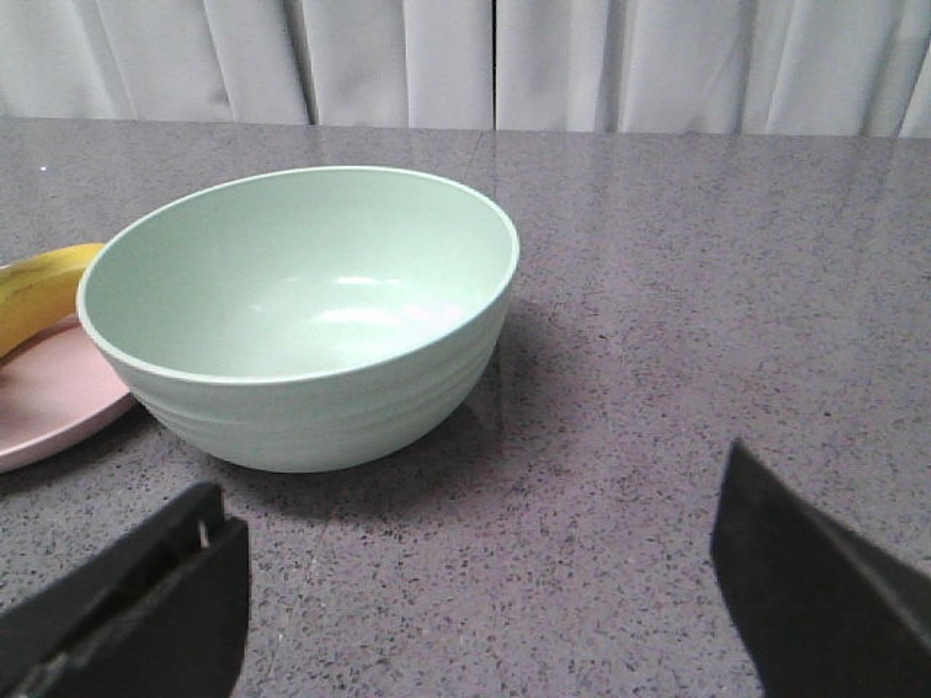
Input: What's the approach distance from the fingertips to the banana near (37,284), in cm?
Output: around 32.8 cm
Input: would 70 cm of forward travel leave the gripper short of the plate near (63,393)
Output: no
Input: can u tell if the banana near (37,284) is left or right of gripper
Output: left
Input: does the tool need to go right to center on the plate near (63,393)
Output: no
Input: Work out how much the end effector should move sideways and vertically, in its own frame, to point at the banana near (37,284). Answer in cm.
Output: 26.7 cm left, 5.8 cm down
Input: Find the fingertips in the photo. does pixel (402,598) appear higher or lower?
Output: lower
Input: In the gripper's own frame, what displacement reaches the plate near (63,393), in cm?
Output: 22.6 cm left, 10.2 cm down, 26.5 cm forward
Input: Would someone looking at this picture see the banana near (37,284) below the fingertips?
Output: no
